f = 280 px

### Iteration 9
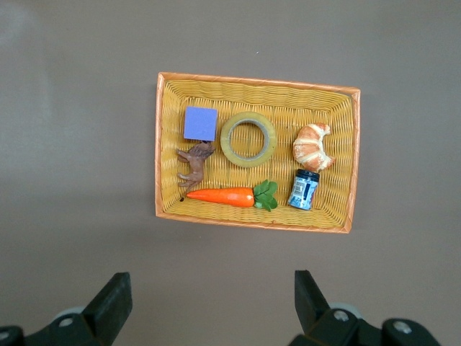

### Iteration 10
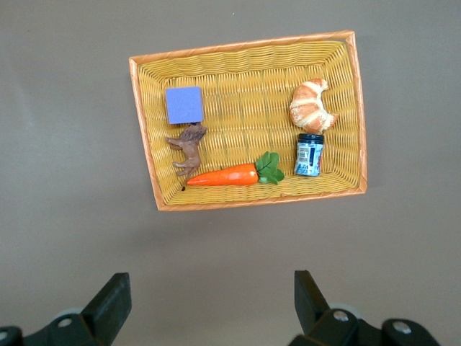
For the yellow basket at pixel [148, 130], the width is 0.39 m.
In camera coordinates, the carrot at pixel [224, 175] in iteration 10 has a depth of 0.55 m.
